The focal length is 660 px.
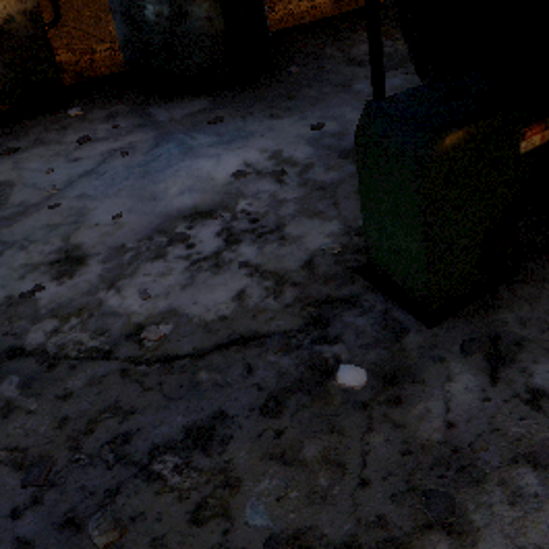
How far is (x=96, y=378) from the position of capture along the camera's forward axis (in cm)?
459

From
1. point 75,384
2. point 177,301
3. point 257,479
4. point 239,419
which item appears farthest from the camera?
point 177,301

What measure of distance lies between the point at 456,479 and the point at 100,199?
4349 millimetres

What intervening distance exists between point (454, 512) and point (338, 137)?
14.5 feet

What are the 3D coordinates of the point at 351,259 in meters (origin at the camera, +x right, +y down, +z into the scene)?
(0.61, -0.14, 5.11)

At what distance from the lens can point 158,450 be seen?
402cm

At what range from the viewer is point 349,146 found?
6.70 metres

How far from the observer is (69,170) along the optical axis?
718cm

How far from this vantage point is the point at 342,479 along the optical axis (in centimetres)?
362

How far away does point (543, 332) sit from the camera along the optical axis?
4.13 meters

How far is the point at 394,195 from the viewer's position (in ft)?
13.6

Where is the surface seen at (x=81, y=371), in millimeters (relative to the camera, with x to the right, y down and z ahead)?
(-1161, 556, 4664)

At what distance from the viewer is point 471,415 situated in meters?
3.76

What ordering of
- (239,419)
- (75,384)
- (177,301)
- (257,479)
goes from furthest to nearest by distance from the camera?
(177,301) → (75,384) → (239,419) → (257,479)

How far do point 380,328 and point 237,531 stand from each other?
1.52m

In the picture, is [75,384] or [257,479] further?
[75,384]

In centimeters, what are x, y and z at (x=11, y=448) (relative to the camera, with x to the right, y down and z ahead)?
(-140, 90, 426)

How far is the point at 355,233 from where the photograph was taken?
5357 millimetres

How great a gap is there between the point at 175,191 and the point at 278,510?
11.9ft

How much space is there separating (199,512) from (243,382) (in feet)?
2.79

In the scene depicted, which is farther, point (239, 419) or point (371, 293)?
point (371, 293)

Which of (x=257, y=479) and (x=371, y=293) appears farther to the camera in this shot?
(x=371, y=293)

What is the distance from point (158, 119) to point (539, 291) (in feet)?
17.0
